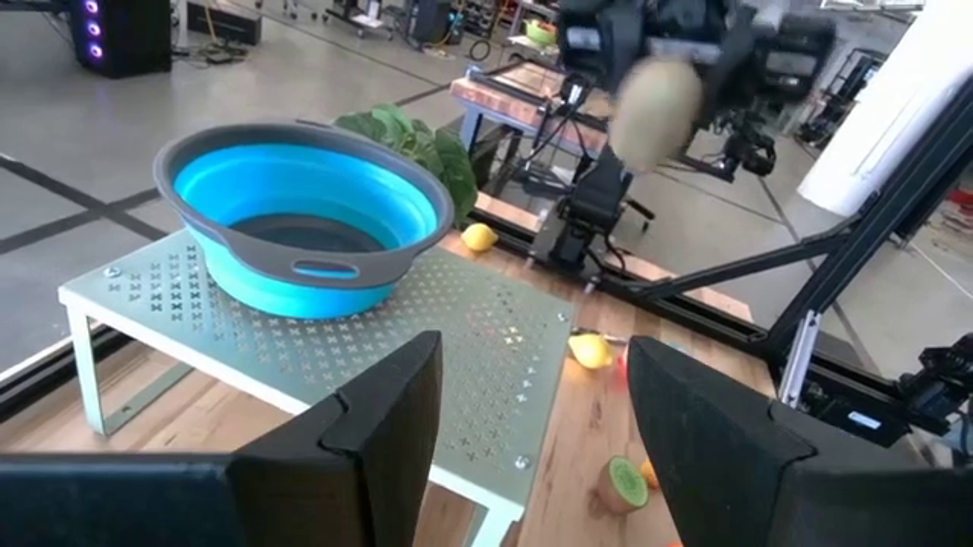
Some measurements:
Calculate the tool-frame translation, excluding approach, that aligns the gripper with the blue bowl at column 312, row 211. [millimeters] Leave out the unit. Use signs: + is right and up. -166, -37
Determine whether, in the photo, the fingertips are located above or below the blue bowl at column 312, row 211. below
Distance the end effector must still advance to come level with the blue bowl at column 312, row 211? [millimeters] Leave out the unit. 327
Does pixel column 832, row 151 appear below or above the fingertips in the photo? above
